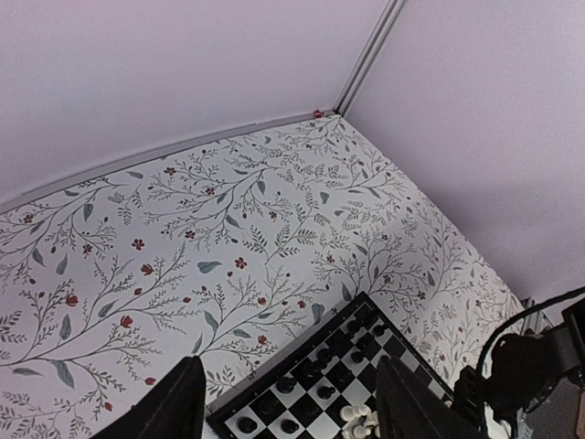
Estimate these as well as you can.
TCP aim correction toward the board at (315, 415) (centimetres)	right by 2.9, then down by 24.9
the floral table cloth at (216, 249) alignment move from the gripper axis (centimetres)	left by 10.2, then down by 13.5
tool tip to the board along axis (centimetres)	11.4
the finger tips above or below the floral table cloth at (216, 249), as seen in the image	below
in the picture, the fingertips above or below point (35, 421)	above
